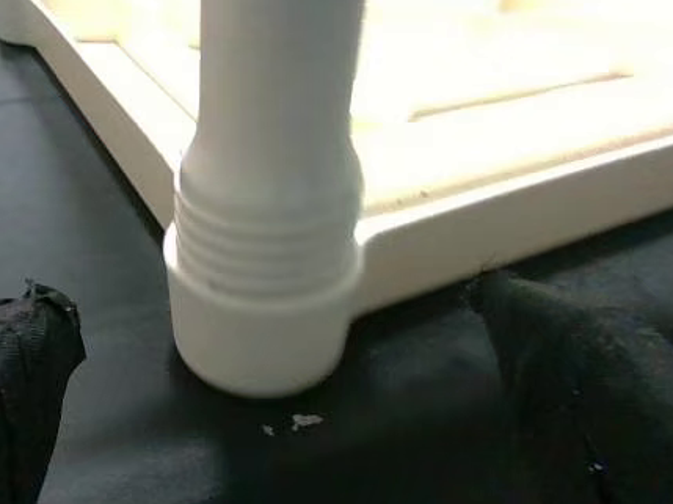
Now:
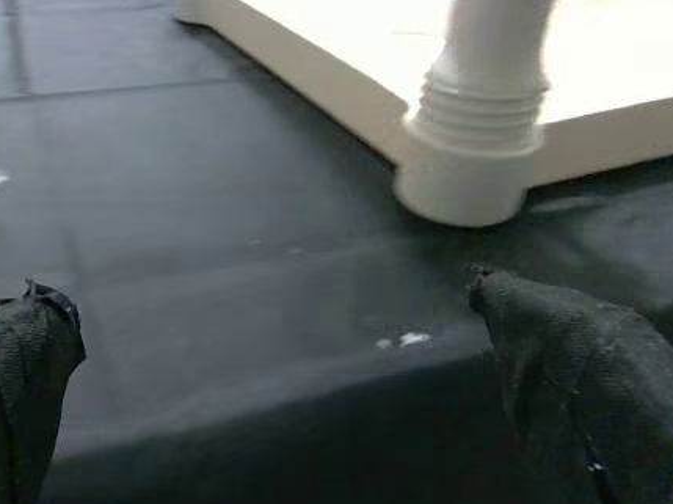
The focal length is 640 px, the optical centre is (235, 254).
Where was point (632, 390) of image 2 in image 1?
on the gripper
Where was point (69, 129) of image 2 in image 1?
out of view
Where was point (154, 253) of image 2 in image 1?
hidden
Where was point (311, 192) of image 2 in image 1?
hidden
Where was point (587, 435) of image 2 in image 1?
on the gripper
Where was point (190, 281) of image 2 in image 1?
hidden
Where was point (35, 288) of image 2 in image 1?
on the gripper
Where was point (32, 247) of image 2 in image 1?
out of view
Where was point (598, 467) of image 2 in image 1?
on the gripper
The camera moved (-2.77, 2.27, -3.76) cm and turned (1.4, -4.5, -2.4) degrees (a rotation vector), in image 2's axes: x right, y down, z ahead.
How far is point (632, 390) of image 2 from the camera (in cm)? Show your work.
Same point in image 1: it moves with the camera, so can't triangulate
Depth by eye ≈ 6.8 cm
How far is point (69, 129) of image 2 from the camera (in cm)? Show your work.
Same point in image 1: out of view, so can't triangulate
Depth by eye ≈ 34.9 cm
